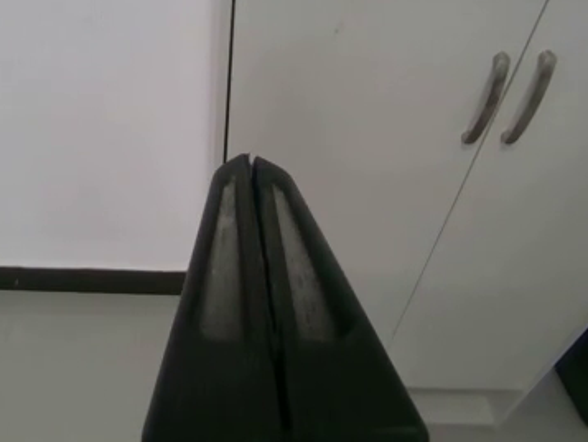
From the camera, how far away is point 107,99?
0.706 m

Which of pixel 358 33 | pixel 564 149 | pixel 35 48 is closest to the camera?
pixel 358 33

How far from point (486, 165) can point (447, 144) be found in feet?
0.165

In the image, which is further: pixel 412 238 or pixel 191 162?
pixel 191 162

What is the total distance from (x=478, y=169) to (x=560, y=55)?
117 mm

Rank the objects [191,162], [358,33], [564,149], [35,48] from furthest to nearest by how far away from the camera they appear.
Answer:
[191,162] > [35,48] > [564,149] > [358,33]

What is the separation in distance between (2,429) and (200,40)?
26.16 inches

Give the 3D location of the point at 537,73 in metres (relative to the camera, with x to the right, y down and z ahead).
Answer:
(0.190, -0.117, 0.457)

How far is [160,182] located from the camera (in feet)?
2.694

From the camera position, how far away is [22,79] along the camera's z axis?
2.201 feet

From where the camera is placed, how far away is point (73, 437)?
2.667 ft

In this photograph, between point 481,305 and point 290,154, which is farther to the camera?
point 481,305

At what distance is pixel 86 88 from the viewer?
2.264 ft

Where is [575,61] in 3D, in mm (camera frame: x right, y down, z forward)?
(217, -125, 456)

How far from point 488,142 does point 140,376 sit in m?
0.664

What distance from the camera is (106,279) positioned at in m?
0.957

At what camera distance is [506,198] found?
559mm

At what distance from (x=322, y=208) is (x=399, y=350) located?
30.5 cm

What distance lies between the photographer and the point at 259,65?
1.331 feet

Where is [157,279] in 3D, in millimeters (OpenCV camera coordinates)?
(-251, 107, 970)

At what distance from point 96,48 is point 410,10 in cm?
42.5

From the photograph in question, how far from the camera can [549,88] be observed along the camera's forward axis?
1.546 ft

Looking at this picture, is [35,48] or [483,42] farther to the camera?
[35,48]
